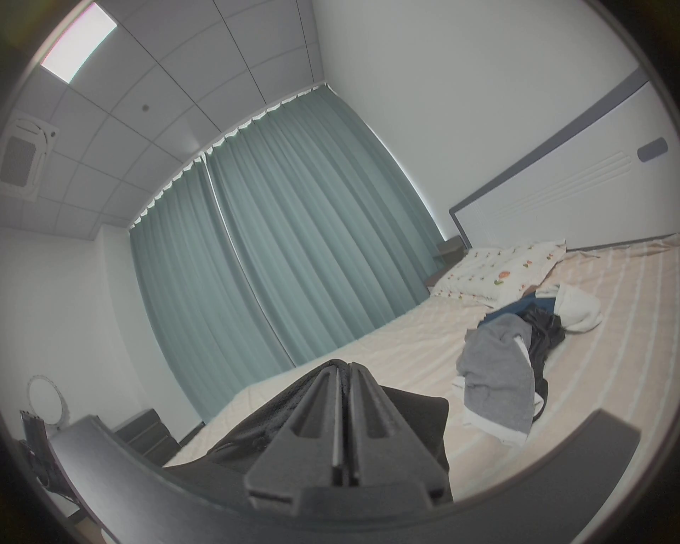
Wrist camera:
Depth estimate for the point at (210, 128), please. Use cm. 144.7 cm
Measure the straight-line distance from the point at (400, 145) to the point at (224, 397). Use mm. 3014 mm
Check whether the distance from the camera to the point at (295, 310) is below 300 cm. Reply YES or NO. YES
